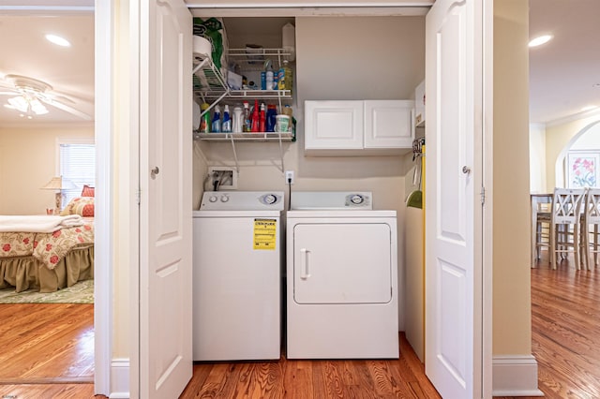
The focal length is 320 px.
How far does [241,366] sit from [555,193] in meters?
4.33

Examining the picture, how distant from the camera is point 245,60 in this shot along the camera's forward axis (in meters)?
2.28

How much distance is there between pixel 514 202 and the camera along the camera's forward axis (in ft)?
4.78

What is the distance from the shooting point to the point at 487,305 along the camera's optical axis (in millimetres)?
1114

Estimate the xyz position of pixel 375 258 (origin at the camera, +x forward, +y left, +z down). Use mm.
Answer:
(1745, -417, 329)

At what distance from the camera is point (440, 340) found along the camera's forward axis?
1393 mm

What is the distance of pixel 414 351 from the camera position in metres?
1.85

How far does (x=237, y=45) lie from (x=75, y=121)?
14.3ft

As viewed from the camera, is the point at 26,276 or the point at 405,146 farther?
the point at 26,276

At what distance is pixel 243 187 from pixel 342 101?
3.02ft

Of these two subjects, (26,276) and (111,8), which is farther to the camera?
(26,276)

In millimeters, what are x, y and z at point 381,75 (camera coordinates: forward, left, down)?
(2059, -529, -810)

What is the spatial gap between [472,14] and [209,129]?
1550 mm

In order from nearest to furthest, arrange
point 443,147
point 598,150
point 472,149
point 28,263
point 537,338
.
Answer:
point 472,149 < point 443,147 < point 537,338 < point 28,263 < point 598,150

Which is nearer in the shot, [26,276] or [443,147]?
[443,147]

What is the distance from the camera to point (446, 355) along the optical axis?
4.40 ft

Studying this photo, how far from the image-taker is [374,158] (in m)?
2.31

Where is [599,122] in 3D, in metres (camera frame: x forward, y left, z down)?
(5.06, -4.80, -1.24)

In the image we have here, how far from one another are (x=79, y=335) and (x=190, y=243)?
1275 millimetres

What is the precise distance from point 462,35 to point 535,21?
2.03 meters

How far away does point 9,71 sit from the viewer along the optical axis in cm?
342

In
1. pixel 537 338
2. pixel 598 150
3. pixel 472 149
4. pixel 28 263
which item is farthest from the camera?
pixel 598 150

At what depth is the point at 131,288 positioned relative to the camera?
3.65ft
